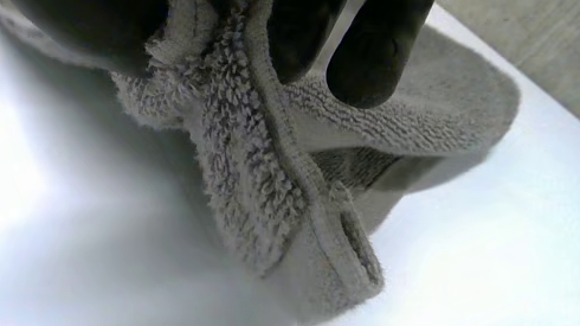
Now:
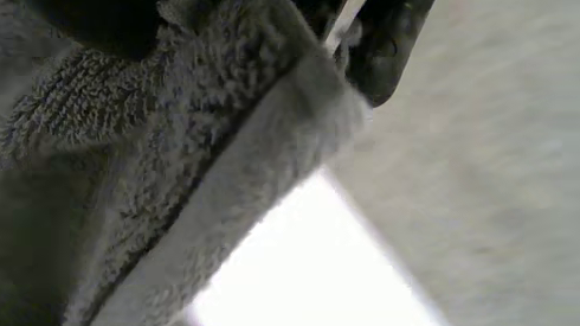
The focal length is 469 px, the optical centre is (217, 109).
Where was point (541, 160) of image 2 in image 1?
out of view
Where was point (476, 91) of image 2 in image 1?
out of view
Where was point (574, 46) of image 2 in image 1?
out of view
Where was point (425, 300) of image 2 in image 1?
out of view
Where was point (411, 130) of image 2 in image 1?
out of view
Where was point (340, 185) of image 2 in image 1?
out of view
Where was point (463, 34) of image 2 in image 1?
out of view
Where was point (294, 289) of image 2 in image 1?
out of view
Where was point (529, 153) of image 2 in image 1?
out of view
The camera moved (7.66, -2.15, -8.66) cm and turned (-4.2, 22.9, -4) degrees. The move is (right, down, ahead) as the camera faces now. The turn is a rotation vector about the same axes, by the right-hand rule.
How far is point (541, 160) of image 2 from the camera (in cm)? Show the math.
Match in image 1: out of view, so can't triangulate
Depth ≈ 56.7 cm
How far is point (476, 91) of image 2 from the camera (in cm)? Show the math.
Match in image 1: out of view, so can't triangulate
Depth ≈ 60.0 cm
